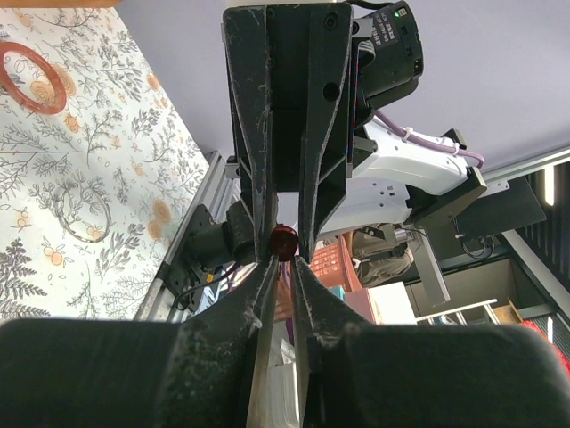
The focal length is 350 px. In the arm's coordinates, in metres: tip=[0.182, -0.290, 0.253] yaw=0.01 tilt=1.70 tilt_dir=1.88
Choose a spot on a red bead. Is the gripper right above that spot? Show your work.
Red bead: pixel (283, 240)
Spot straight below the gripper: (278, 262)
Error right in the picture: about -0.010 m
Error up in the picture: about 0.000 m
Picture right, in the arm's axes = (cos(yaw), sin(yaw)) = (cos(0.01), sin(0.01)) = (1.000, 0.010)
Picture up, in the arm's axes = (-sin(yaw), cos(yaw)) = (-0.010, 1.000)
Move = error right * picture right + error up * picture up = -0.010 * (1.000, 0.010) + 0.000 * (-0.010, 1.000) = (-0.010, 0.000) m
Goal = tip + move = (0.182, -0.290) + (-0.010, 0.000) = (0.172, -0.290) m
Distance to move = sqrt((-0.010)^2 + 0.000^2) = 0.010 m
Lined up (within 0.02 m)? 0.010 < 0.02, so yes
